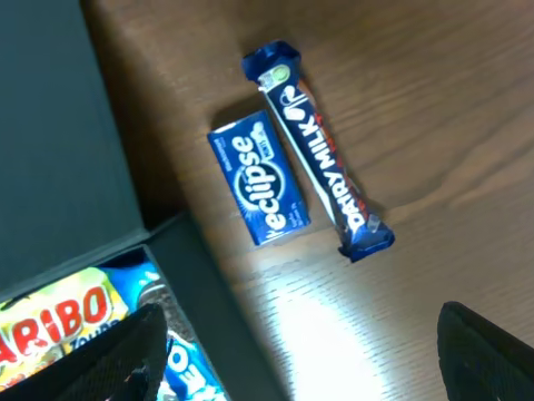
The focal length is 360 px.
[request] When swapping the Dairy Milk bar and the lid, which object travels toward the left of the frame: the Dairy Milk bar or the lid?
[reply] the Dairy Milk bar
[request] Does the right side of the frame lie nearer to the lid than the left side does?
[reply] no
